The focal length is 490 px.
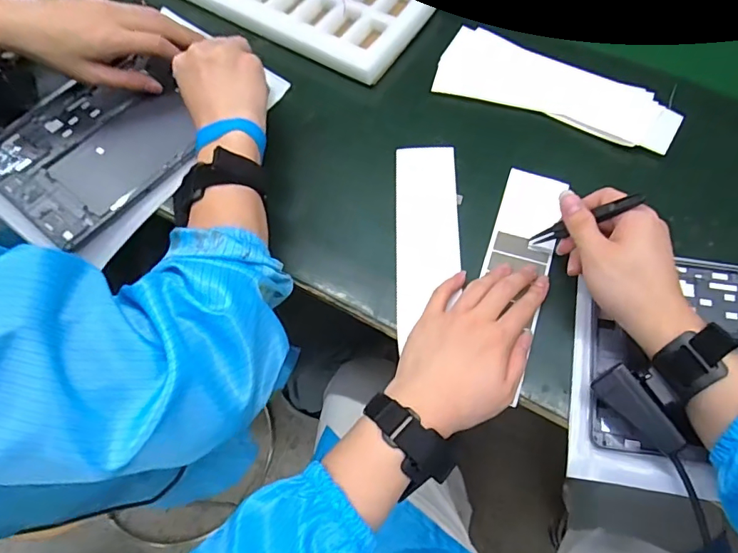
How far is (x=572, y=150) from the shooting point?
1.551 feet

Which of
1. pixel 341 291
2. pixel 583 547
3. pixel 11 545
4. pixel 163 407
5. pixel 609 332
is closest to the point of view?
pixel 163 407

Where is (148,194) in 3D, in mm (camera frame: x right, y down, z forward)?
(-209, -78, 498)

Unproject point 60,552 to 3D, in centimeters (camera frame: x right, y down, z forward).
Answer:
(-60.2, 54.6, 103.8)

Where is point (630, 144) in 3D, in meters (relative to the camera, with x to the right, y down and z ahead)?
(0.259, -0.131, 0.461)

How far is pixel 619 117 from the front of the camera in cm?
47.2

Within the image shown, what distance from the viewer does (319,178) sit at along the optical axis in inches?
19.40

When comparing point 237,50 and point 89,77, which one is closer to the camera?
point 237,50

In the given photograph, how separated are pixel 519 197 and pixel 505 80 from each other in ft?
0.478

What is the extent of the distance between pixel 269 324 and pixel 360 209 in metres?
0.163

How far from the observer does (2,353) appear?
0.812 feet

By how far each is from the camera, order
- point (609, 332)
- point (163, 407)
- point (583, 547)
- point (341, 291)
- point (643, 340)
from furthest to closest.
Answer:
point (583, 547) > point (341, 291) > point (609, 332) > point (643, 340) > point (163, 407)

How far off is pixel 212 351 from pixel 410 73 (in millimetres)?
369

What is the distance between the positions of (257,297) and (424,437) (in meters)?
0.152

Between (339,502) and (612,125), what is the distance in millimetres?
424

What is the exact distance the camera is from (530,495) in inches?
42.36

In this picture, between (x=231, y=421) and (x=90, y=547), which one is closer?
(x=231, y=421)

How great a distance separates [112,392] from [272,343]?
0.108 m

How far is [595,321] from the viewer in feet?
1.297

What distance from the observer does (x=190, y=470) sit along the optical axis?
0.601 meters

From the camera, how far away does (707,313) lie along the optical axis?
39.2 cm

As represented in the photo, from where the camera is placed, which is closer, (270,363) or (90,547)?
(270,363)

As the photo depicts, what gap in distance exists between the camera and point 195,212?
403mm
